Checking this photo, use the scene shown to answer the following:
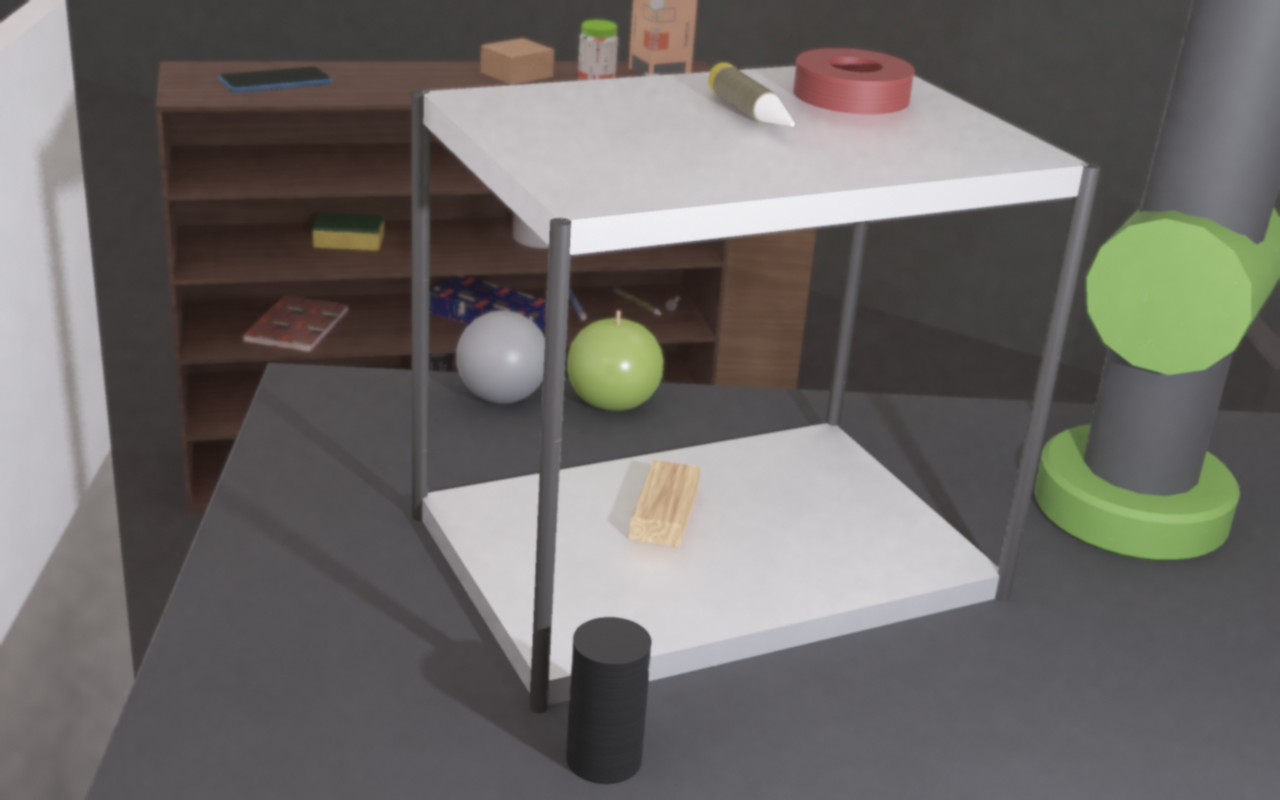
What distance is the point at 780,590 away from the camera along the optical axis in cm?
93.4

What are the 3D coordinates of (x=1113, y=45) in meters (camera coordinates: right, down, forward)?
(0.920, -0.689, 3.084)

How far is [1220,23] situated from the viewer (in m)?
0.90

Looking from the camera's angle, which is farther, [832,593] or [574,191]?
[832,593]

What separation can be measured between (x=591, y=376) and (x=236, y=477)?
0.25m

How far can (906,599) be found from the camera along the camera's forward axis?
3.075 ft

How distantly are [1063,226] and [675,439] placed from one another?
92.21 inches

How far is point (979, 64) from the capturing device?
3239mm

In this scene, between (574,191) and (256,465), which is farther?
(256,465)

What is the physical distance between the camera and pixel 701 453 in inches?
42.27

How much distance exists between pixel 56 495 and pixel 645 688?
523 mm

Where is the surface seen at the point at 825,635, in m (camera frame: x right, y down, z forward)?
(0.108, 0.137, 0.921)

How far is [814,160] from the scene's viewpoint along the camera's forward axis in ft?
2.70

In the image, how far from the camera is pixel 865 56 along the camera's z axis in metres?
0.94

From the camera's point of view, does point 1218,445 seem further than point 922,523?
Yes

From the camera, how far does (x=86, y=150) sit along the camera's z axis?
4.15 metres

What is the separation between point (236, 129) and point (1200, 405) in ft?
6.36
